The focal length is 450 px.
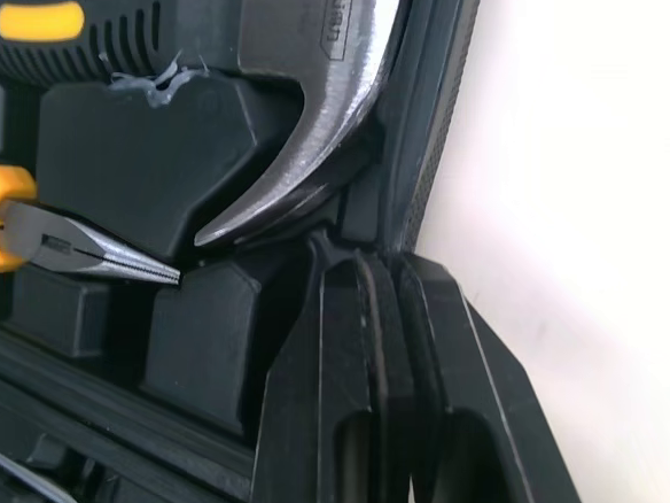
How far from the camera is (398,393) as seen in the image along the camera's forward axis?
60 mm

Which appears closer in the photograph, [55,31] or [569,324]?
[569,324]

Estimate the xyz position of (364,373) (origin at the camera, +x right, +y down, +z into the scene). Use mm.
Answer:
(4, 16, 60)

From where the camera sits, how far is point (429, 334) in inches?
2.50

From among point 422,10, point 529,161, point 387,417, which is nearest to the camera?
point 387,417

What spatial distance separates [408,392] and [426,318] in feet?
0.036

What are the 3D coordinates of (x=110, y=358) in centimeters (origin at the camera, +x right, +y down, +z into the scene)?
(-5.9, 2.8, 11.7)

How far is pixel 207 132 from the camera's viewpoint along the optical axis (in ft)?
0.318

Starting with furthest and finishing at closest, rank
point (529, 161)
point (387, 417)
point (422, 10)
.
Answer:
point (529, 161), point (422, 10), point (387, 417)

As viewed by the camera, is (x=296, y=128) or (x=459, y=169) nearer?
(x=296, y=128)

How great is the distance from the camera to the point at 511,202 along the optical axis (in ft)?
0.354

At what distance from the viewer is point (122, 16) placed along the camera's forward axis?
11.2 cm

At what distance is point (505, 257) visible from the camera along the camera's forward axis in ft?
0.348

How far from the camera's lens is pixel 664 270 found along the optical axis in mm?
95

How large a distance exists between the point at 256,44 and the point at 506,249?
7.2cm

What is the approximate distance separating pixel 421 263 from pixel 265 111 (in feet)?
0.150

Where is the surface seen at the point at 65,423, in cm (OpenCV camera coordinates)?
(-7.0, 4.5, 11.4)

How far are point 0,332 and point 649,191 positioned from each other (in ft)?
0.569

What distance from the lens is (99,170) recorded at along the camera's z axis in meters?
0.111

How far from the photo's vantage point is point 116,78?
113 millimetres

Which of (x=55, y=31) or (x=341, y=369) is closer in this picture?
(x=341, y=369)

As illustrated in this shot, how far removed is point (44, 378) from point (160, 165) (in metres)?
0.067
